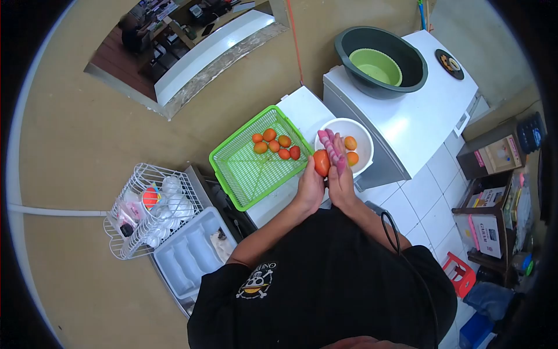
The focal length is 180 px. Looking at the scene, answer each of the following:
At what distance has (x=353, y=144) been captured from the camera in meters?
0.609

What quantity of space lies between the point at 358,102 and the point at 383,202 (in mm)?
962

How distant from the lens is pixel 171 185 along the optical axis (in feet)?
2.168

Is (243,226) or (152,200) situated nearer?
(152,200)

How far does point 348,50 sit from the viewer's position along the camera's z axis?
1.823 feet

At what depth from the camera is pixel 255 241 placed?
394mm

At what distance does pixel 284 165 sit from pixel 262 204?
17.6 cm

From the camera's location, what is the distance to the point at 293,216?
1.237ft

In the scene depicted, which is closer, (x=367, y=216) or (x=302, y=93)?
(x=367, y=216)

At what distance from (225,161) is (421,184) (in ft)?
5.138

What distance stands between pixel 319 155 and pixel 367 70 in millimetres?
555

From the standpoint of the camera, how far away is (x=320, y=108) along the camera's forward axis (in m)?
0.669

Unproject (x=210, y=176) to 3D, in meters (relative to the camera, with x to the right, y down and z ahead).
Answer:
(-0.355, -0.024, 0.888)

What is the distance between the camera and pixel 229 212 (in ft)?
3.216

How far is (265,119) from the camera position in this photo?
684 millimetres

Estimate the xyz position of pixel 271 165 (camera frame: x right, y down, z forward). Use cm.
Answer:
(-2.9, -5.9, 70.4)

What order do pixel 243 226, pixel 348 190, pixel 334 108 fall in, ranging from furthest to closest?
pixel 243 226
pixel 334 108
pixel 348 190

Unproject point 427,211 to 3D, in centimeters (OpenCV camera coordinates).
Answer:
(133.5, 27.8, 116.6)

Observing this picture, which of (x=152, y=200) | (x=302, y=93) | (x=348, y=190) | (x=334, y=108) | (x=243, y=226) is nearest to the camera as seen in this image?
(x=348, y=190)

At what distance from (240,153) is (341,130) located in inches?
16.23

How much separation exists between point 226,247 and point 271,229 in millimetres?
342

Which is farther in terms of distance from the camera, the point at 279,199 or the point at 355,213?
the point at 279,199

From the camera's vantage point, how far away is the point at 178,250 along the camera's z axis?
2.273 feet
